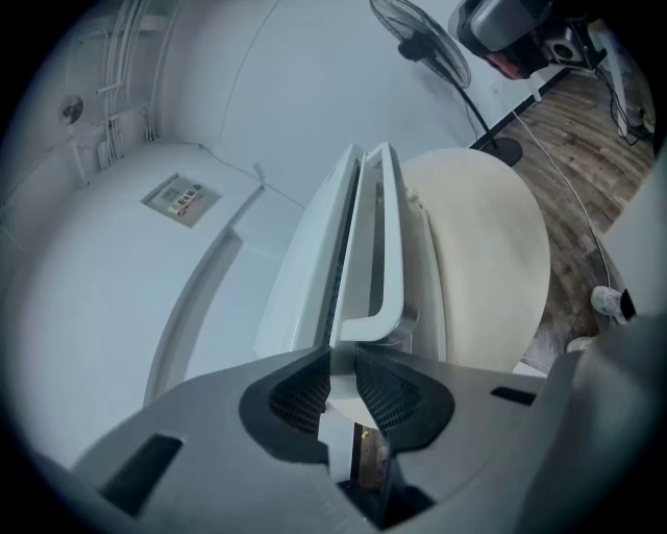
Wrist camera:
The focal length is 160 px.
Prompt: Checking: how far is the spot at <368, 199> from my camera right now? [centimeters]
Response: roughly 18.6 cm

Prompt: Checking: how far is the spot at <441, 155> from my camera right now? [centimeters]
Response: roughly 42.2 cm

Prompt: Checking: how far is the spot at <309, 165> from my camera right now? [centimeters]
Response: roughly 133.1 cm

